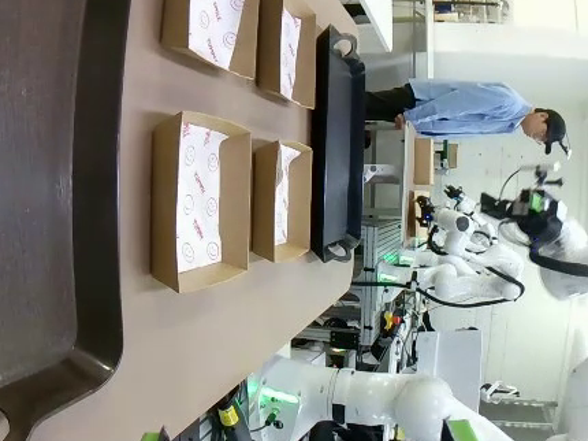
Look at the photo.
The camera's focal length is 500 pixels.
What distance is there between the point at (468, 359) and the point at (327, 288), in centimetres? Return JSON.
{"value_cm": 197.6}
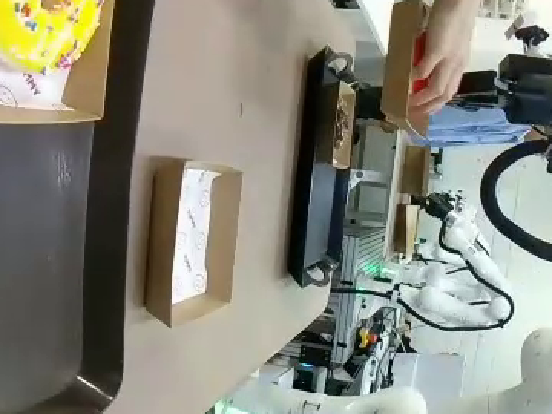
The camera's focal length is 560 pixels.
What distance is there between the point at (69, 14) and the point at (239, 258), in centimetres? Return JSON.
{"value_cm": 46.0}
